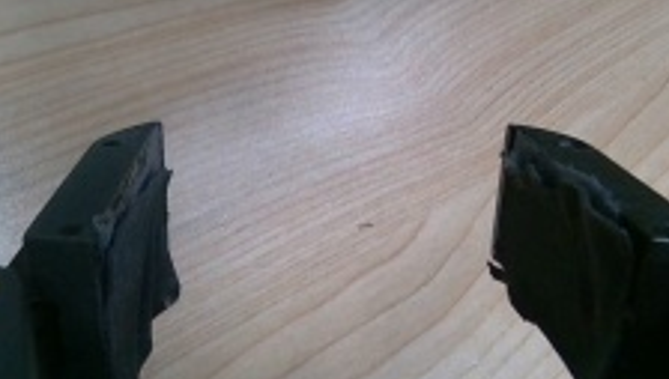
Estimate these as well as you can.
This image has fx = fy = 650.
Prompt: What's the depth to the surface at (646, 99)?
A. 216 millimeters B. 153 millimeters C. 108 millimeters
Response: A

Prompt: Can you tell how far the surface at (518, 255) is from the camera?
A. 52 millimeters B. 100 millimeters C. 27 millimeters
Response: B

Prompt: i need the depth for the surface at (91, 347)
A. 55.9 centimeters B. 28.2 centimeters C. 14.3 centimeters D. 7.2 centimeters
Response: D

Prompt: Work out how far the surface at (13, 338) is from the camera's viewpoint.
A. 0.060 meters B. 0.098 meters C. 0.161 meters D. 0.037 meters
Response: A

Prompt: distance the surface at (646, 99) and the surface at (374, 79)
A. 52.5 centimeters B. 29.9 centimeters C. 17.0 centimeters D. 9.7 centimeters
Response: D

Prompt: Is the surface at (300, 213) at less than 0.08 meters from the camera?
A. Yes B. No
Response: B

